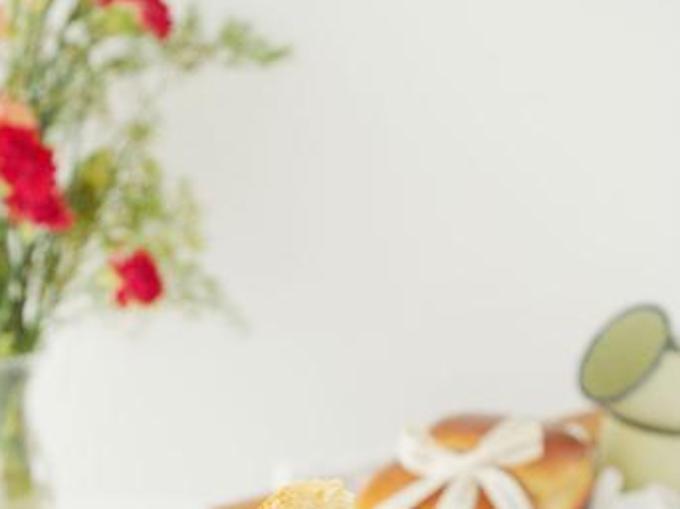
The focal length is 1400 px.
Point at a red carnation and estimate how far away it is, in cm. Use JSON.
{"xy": [28, 177], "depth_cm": 84.4}
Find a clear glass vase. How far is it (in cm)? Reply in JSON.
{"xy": [10, 488], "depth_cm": 104.7}
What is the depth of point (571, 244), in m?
1.18
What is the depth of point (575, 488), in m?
0.90
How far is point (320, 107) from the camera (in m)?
1.09
